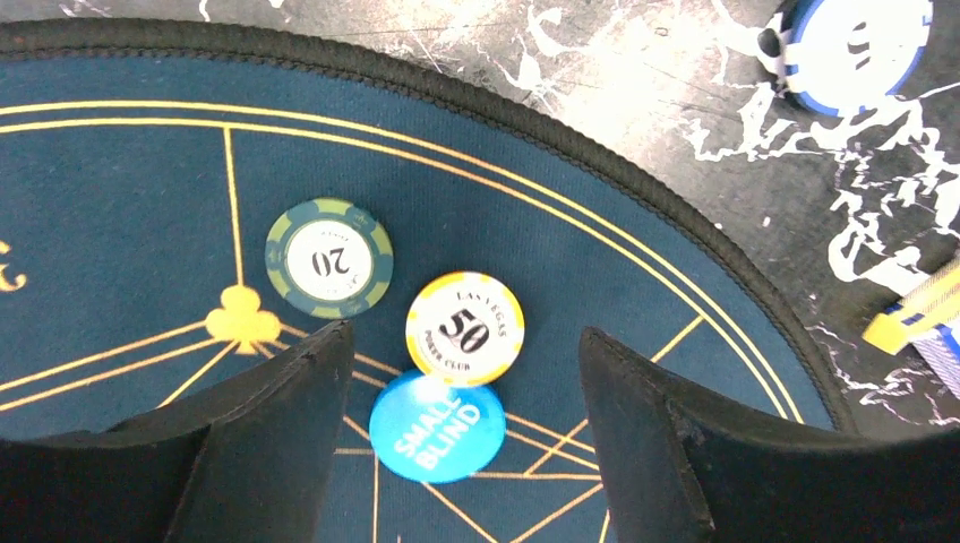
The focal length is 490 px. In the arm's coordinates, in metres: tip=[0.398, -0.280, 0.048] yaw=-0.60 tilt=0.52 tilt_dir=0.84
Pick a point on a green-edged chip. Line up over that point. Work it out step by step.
Green-edged chip: at (328, 240)
Going straight down, the gripper lands at: (460, 312)
Error right in the picture: about -0.041 m
Error up in the picture: about 0.025 m
Picture right, in the arm's axes = (cos(yaw), sin(yaw)) = (cos(-0.60), sin(-0.60)) = (0.825, -0.565)
Picture up, in the arm's axes = (-sin(yaw), cos(yaw)) = (0.565, 0.825)
Move = error right * picture right + error up * picture up = -0.041 * (0.825, -0.565) + 0.025 * (0.565, 0.825) = (-0.020, 0.044) m
Goal = tip + move = (0.398, -0.280) + (-0.020, 0.044) = (0.378, -0.236) m
Distance to move = sqrt((-0.020)^2 + 0.044^2) = 0.048 m
Lined up before the move (within 0.02 m)? 0.048 >= 0.02, so no
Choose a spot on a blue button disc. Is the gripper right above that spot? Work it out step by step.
Blue button disc: at (438, 423)
Going straight down, the gripper lands at: (460, 312)
Error right in the picture: about -0.008 m
Error up in the picture: about -0.044 m
Picture right, in the arm's axes = (cos(yaw), sin(yaw)) = (cos(-0.60), sin(-0.60)) = (0.825, -0.565)
Picture up, in the arm's axes = (-sin(yaw), cos(yaw)) = (0.565, 0.825)
Move = error right * picture right + error up * picture up = -0.008 * (0.825, -0.565) + (-0.044) * (0.565, 0.825) = (-0.031, -0.032) m
Goal = tip + move = (0.398, -0.280) + (-0.031, -0.032) = (0.367, -0.312) m
Distance to move = sqrt((-0.031)^2 + (-0.032)^2) = 0.045 m
Lined up (within 0.02 m)? 0.045 >= 0.02, so no
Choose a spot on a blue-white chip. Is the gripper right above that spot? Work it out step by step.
Blue-white chip: at (858, 39)
Going straight down, the gripper lands at: (460, 312)
Error right in the picture: about 0.115 m
Error up in the picture: about 0.085 m
Picture right, in the arm's axes = (cos(yaw), sin(yaw)) = (cos(-0.60), sin(-0.60)) = (0.825, -0.565)
Picture up, in the arm's axes = (-sin(yaw), cos(yaw)) = (0.565, 0.825)
Move = error right * picture right + error up * picture up = 0.115 * (0.825, -0.565) + 0.085 * (0.565, 0.825) = (0.143, 0.005) m
Goal = tip + move = (0.398, -0.280) + (0.143, 0.005) = (0.541, -0.275) m
Distance to move = sqrt(0.143^2 + 0.005^2) = 0.143 m
Lined up (within 0.02 m)? 0.143 >= 0.02, so no
